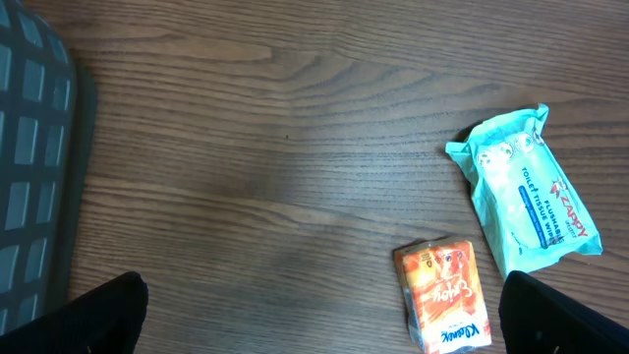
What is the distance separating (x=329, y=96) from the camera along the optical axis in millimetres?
254

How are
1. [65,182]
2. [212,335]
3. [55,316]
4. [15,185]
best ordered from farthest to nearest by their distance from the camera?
[212,335] > [65,182] > [15,185] > [55,316]

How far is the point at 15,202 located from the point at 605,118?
0.41m

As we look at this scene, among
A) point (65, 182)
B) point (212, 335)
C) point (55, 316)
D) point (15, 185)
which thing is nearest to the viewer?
point (55, 316)

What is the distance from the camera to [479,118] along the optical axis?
10.06 inches

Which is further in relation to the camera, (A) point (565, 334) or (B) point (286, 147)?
(B) point (286, 147)

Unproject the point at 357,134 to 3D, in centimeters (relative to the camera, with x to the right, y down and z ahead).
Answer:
(3.3, -3.5, 25.4)

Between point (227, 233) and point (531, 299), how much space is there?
0.696 ft

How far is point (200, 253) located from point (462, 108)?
0.24 m

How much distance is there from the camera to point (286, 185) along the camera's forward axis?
25.2cm

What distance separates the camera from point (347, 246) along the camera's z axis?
252 millimetres

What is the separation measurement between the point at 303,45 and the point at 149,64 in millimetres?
124

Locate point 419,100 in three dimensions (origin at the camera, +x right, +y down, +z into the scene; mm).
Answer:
(83, -62, 255)

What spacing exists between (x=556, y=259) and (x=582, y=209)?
0.129 ft

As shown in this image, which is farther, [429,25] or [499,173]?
[429,25]

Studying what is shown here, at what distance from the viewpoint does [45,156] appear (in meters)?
0.19

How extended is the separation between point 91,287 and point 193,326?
8.6 cm

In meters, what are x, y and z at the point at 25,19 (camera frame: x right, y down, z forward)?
(-0.164, -0.090, 0.179)

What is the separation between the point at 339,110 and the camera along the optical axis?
0.834 feet

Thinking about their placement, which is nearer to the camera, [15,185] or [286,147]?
[15,185]

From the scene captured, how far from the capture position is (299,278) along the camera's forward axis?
0.25m

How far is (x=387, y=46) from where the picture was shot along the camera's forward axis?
10.08 inches

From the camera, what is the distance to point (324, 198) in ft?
0.83
